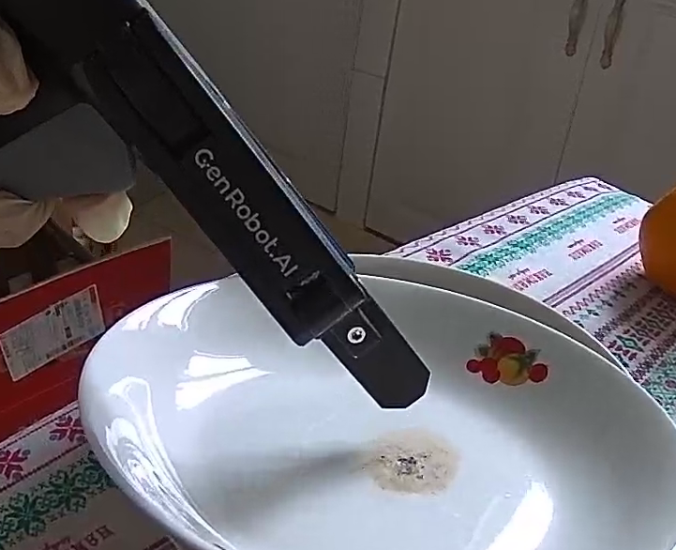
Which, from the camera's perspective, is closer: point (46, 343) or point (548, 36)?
point (46, 343)

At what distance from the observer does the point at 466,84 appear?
3.904 feet

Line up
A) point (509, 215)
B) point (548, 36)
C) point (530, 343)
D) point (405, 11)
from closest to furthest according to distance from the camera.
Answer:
point (530, 343), point (509, 215), point (548, 36), point (405, 11)

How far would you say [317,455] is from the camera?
0.19 m

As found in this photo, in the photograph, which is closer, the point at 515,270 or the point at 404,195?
the point at 515,270

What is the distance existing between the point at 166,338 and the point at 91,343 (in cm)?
65.0

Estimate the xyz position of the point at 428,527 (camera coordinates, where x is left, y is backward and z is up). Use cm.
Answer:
(-2.3, -16.9, -6.4)

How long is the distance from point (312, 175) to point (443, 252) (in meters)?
1.14

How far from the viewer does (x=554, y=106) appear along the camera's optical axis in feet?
3.59

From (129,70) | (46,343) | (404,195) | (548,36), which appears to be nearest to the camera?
(129,70)

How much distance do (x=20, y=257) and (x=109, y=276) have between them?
31.1 cm

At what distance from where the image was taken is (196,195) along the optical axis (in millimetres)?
149

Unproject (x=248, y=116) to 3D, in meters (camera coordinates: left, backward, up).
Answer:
(0.208, -1.581, 0.368)

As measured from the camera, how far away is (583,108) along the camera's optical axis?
106.0cm

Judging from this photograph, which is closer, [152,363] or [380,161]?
[152,363]

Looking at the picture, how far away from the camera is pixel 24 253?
991 mm

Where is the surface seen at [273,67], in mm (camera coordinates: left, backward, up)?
(147, -1484, 458)

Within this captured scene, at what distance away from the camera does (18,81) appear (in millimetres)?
157

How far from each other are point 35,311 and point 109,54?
64.3cm

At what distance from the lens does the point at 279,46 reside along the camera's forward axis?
57.02 inches

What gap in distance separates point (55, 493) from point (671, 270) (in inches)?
13.62

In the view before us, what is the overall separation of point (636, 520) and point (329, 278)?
9.5 cm

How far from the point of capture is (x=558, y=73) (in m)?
1.07
